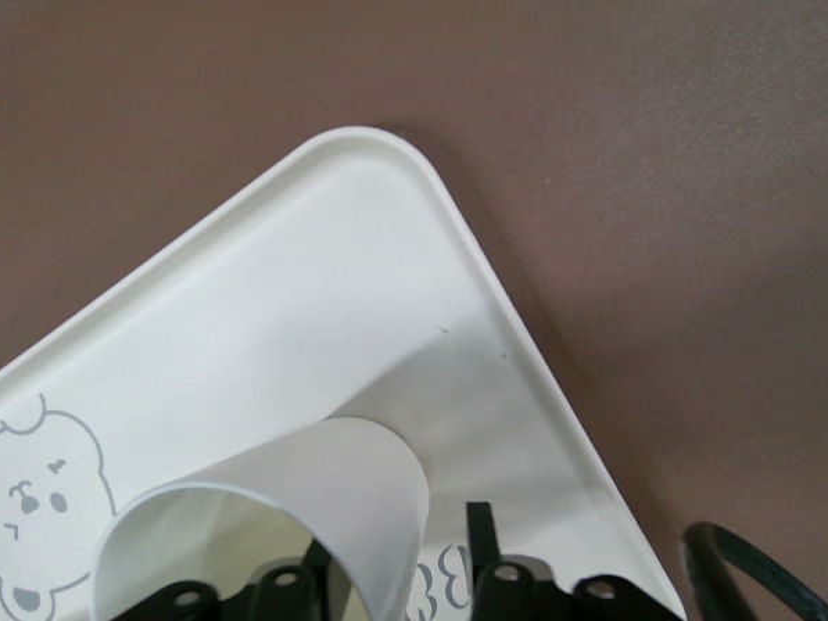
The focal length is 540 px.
With depth held fixed, what translation aligns the gripper with the tray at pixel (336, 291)? (in cm) Answer: 2.7 cm left, 7.1 cm up
The tray: still ahead of the fingertips after they advance 9 cm in the direction they face? Answer: No
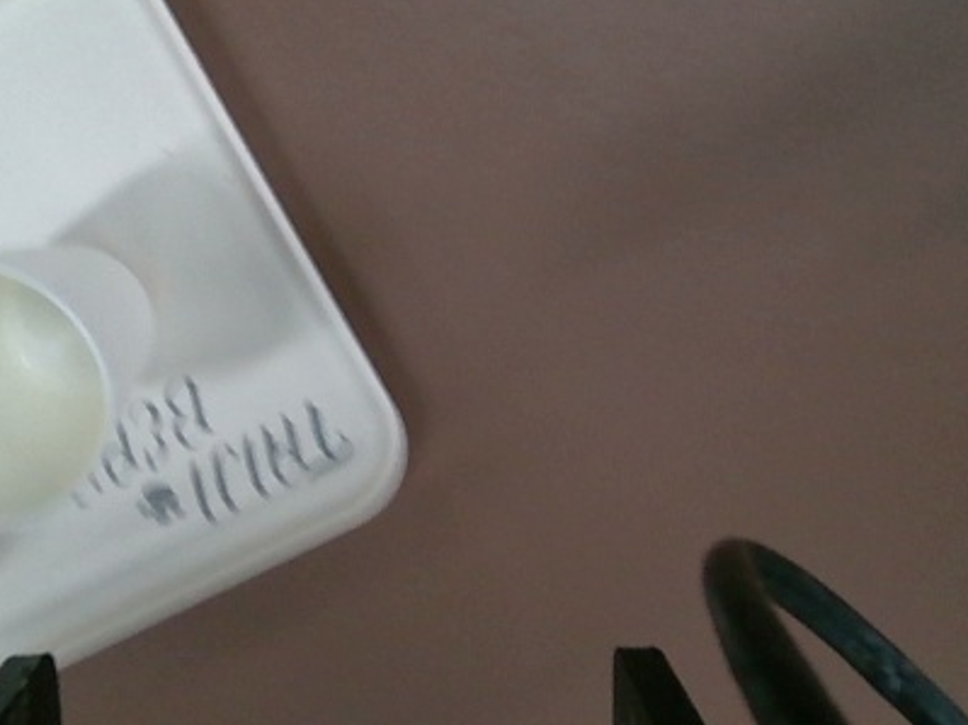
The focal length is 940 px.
With depth held fixed, what translation aligns the gripper with the tray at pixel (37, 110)? (in cm) Answer: 10.8 cm left, 11.2 cm up
The tray: still ahead of the fingertips after they advance 7.6 cm in the direction they face? Answer: Yes
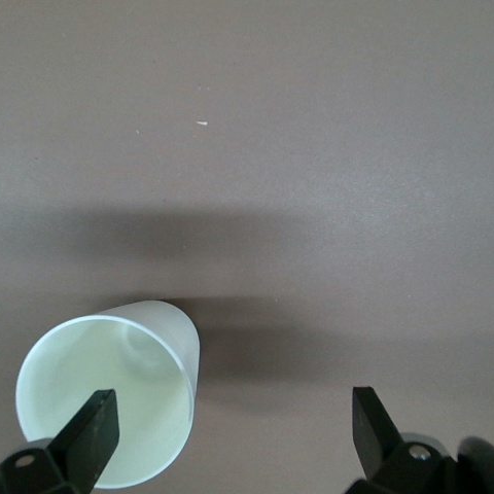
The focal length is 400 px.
The white cup: still ahead of the fingertips after they advance 4 cm in the direction they face? Answer: Yes
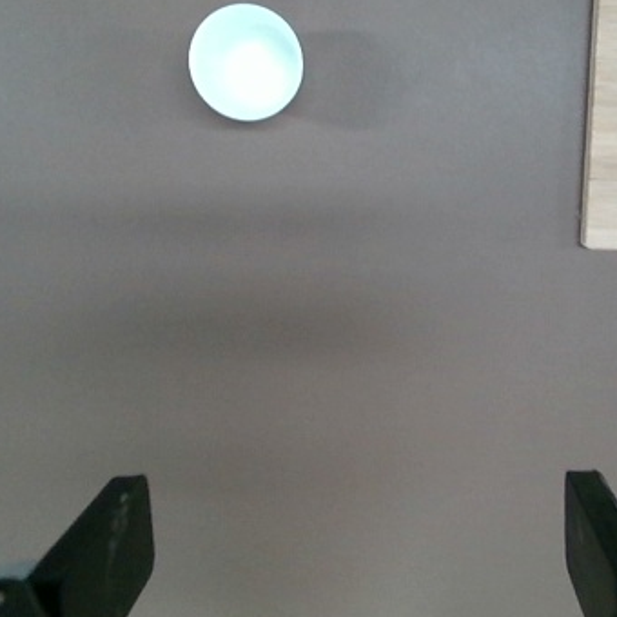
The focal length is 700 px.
The white cup: still ahead of the fingertips after they advance 20 cm in the direction they face? Answer: Yes
